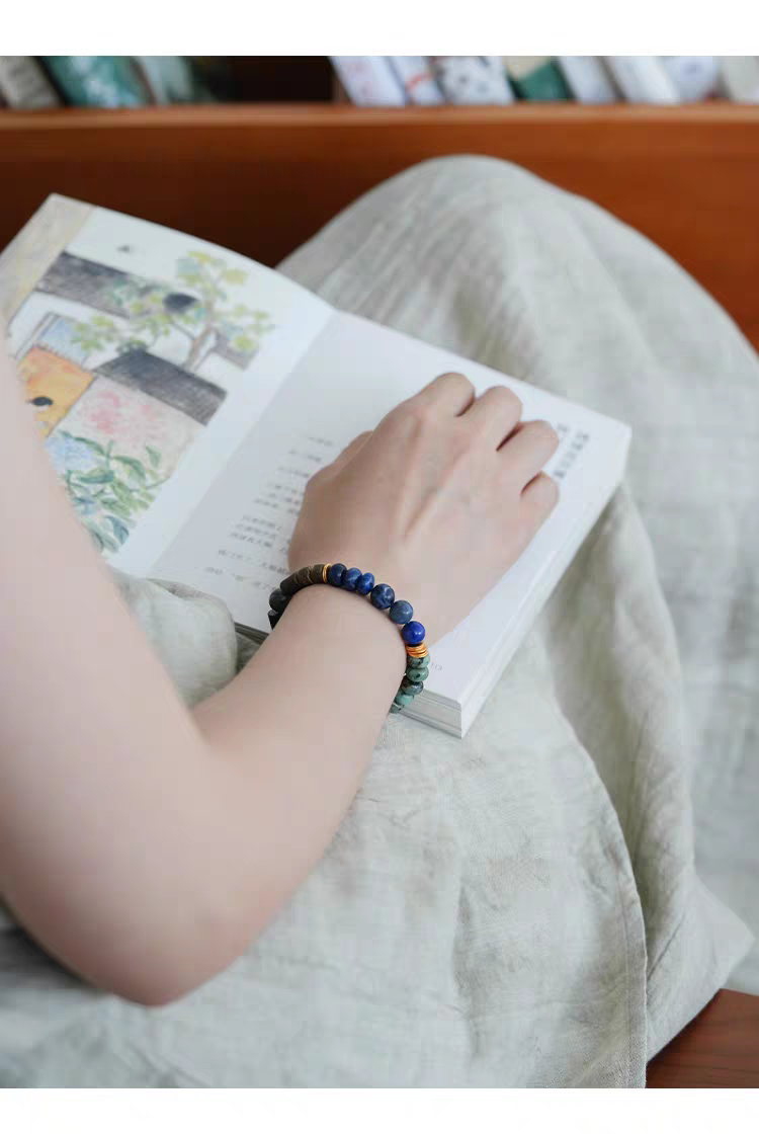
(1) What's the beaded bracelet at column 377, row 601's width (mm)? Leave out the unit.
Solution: 63
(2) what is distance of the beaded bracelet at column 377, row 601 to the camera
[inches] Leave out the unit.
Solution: 23.6
